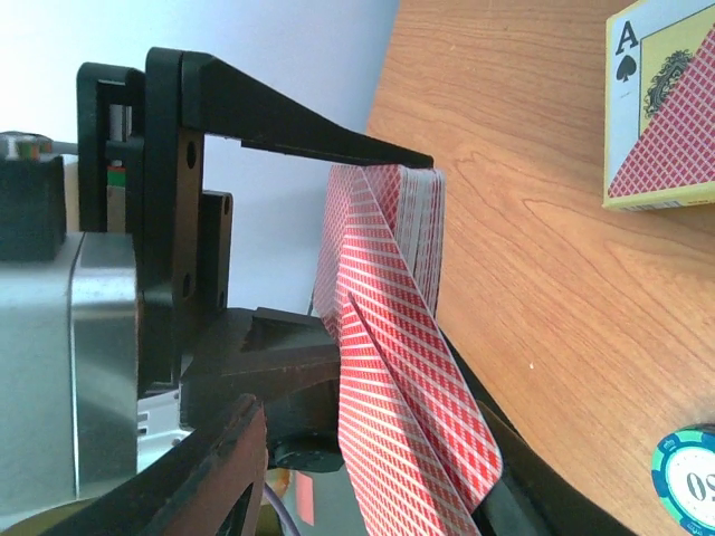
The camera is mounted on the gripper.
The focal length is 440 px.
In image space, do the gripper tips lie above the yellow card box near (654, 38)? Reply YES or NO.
NO
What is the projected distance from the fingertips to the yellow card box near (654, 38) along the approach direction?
5.4 in
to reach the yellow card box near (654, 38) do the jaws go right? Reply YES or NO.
YES
